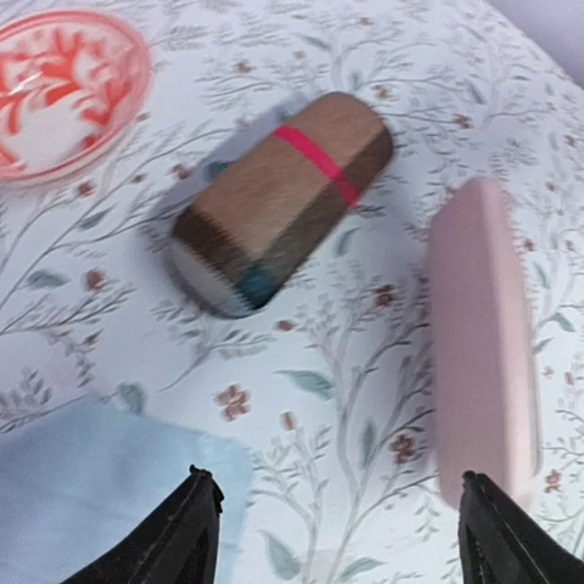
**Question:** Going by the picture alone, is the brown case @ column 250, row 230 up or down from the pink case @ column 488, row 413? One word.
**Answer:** up

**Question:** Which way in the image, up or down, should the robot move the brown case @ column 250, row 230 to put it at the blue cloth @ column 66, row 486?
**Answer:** down

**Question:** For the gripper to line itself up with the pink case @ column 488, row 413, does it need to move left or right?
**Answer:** right

